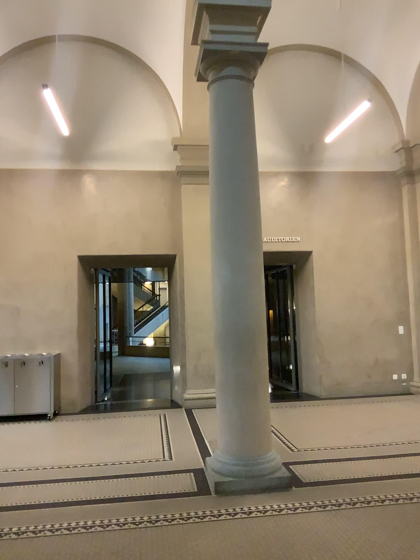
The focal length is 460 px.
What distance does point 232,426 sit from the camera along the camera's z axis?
4363mm

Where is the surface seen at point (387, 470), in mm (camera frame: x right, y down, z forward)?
(1708, 1884, 4453)

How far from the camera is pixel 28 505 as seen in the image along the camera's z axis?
150 inches

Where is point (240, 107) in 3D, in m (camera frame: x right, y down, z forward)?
(0.32, -1.66, 4.64)

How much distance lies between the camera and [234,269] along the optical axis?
4.45 meters

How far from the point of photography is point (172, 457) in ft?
16.4

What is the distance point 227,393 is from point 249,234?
154cm

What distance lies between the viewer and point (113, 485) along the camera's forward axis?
4.24 meters

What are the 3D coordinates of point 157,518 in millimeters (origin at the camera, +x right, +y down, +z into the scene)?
(-401, 1901, 3609)

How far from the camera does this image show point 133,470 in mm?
4605

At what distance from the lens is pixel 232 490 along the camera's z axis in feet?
13.4

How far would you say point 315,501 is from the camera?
150 inches

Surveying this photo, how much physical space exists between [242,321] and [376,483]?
1867mm

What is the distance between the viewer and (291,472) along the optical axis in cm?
448
